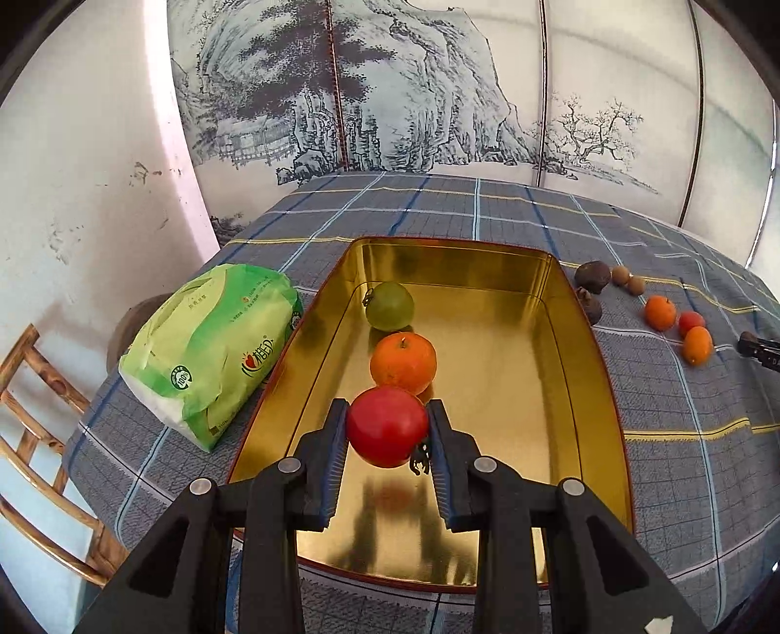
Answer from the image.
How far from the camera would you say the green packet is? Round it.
16 centimeters
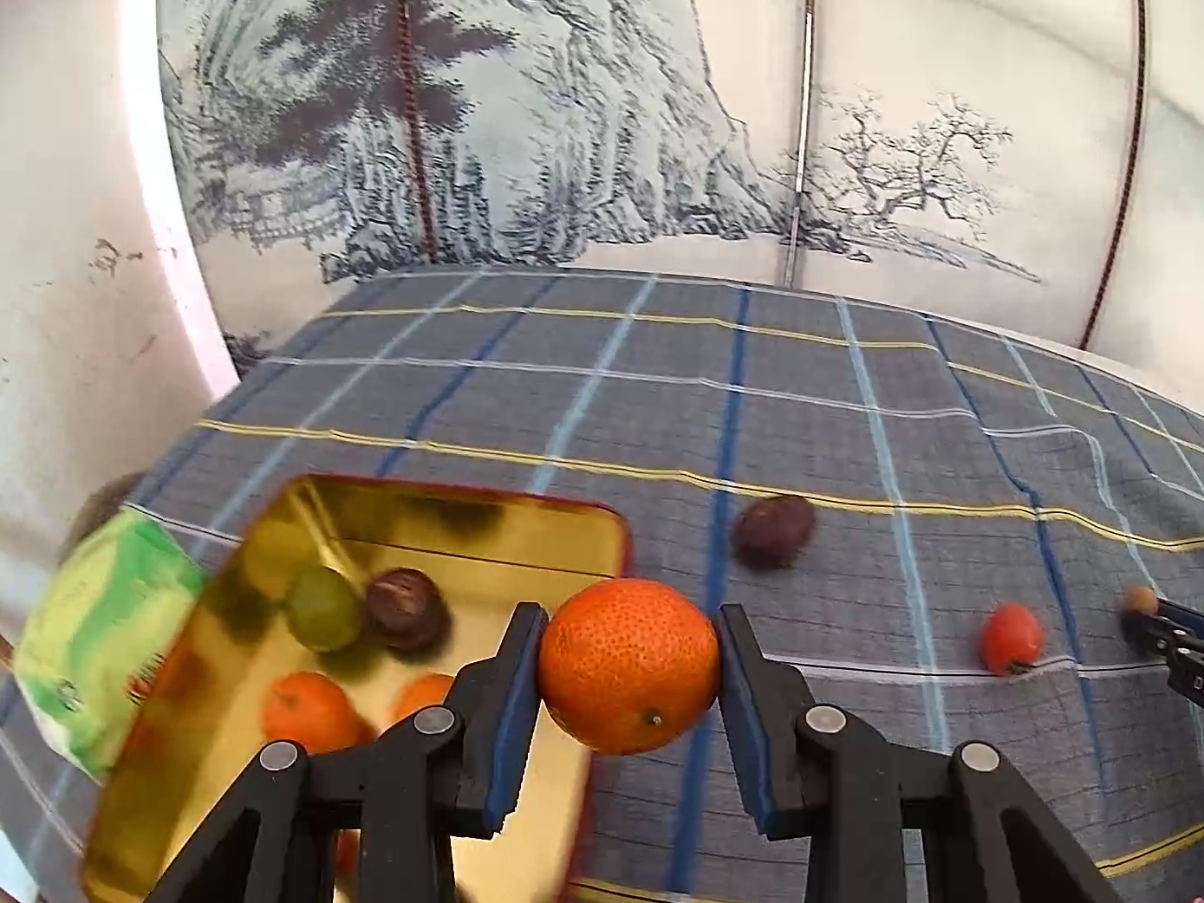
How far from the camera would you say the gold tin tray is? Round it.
25 centimeters
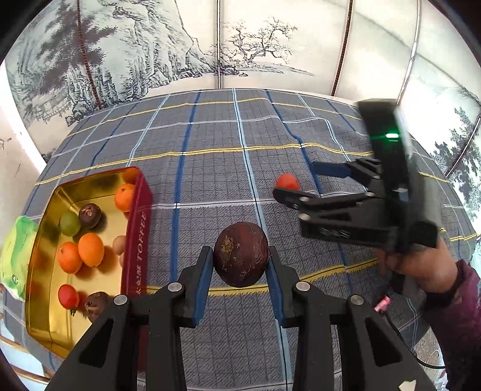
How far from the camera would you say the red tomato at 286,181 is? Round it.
23 centimeters
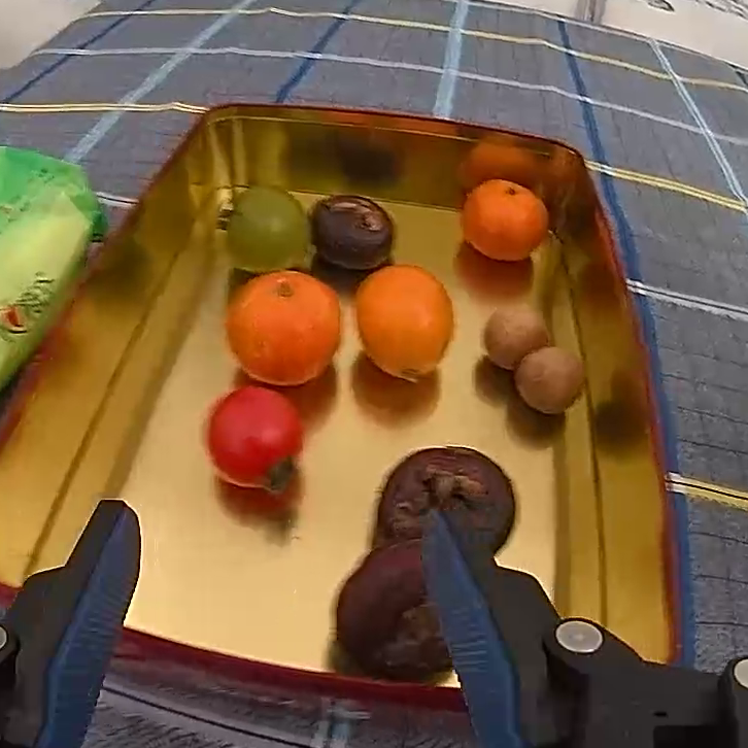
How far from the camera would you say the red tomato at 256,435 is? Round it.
18 centimeters
